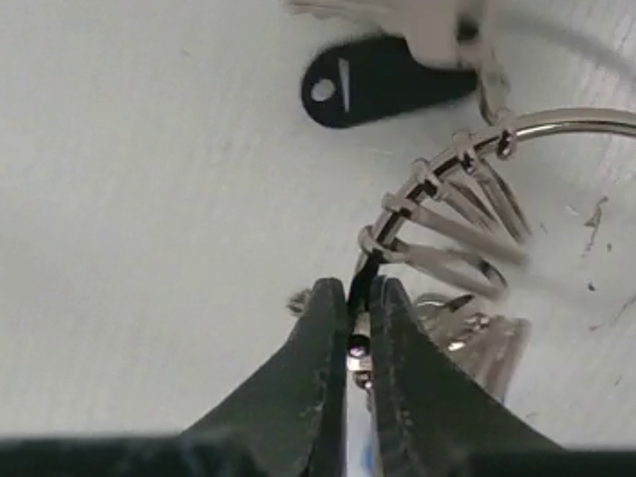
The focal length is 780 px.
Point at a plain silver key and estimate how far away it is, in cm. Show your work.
Location: (432, 9)
Opposite edges: (318, 17), (488, 17)
Span in the image = 488 − 318 = 170 px
Physical span ≈ 4.2 cm
Distance = focal length × physical span / span in the image = 780 × 4.2 / 170 = 19.3 cm
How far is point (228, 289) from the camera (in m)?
0.221
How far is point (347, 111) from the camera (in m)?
0.199
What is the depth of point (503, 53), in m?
0.190
